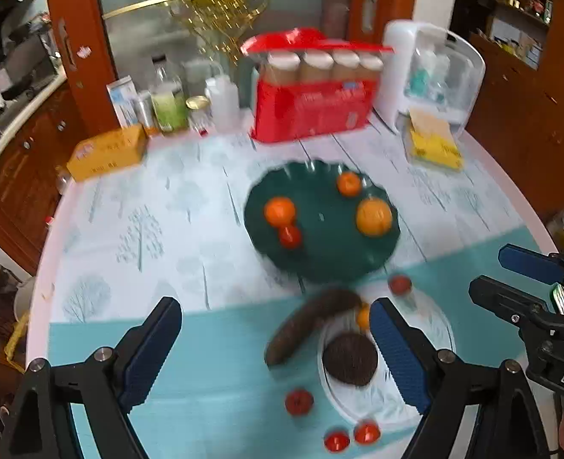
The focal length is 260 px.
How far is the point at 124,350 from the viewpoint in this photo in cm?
6.8

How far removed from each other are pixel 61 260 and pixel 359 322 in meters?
0.491

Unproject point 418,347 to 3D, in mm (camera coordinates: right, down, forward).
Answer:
(47, 40, 74)

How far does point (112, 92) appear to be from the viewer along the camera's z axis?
0.462 metres

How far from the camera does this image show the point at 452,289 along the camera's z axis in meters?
0.345

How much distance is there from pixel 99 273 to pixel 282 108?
42.8 cm

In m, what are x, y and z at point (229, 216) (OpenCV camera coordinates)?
(-0.084, -0.020, 0.413)

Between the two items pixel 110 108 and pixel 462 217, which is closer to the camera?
pixel 462 217

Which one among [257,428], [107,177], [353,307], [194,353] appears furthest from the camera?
[107,177]

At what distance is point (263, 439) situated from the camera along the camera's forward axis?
0.226m

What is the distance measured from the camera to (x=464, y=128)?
0.706 metres

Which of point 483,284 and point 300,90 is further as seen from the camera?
point 300,90

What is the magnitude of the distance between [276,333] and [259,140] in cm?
39.4

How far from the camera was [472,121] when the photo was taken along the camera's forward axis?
67.6cm

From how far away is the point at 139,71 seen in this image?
488 mm

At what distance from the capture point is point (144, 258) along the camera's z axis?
358mm

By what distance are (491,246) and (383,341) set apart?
480mm

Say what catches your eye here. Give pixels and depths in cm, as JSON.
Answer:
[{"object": "dark green scalloped plate", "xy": [316, 256], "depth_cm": 37.0}, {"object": "round brown fruit", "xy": [350, 359], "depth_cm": 23.8}]
